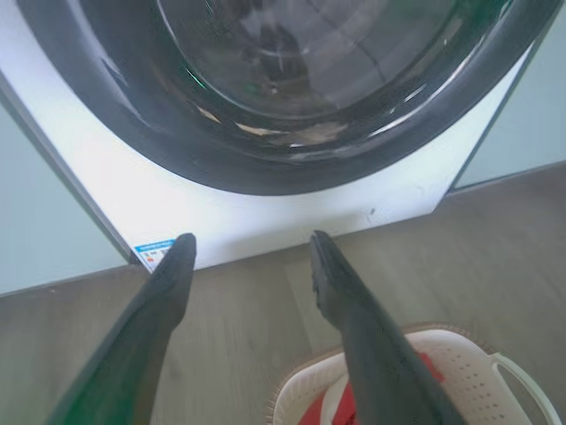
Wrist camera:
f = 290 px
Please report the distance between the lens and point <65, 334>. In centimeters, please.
51.3
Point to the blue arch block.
can't see any blue arch block
